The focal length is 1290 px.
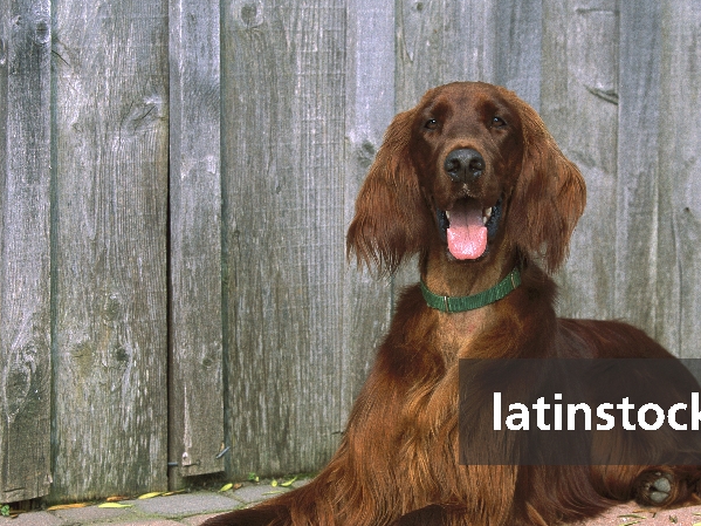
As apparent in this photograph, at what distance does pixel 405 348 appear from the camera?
3703 mm

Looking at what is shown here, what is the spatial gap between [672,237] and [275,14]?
1785 millimetres

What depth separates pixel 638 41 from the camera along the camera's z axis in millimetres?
4807

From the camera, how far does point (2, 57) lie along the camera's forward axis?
3.80m

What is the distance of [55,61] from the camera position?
3900 millimetres

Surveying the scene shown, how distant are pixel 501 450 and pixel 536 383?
0.22 meters

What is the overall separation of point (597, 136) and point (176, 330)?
1.75 m

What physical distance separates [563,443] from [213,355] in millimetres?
1158

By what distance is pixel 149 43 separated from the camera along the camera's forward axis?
405cm

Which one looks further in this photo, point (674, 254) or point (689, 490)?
point (674, 254)

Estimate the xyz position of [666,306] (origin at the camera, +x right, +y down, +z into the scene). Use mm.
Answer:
(1227, 168, 4944)

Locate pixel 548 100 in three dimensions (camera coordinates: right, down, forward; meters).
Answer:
(0.73, -0.60, 4.72)

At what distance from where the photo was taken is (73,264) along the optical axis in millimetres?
3962

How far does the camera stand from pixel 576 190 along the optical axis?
377cm

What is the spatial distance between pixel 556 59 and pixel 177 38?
4.80 feet

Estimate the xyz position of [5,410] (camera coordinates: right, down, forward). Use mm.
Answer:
(-1026, 439, 3867)

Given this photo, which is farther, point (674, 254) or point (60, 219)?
point (674, 254)

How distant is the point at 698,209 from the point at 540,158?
1449 millimetres

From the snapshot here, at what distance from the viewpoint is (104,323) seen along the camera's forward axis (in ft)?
13.2

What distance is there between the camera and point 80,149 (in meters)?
3.96

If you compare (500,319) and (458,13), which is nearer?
(500,319)
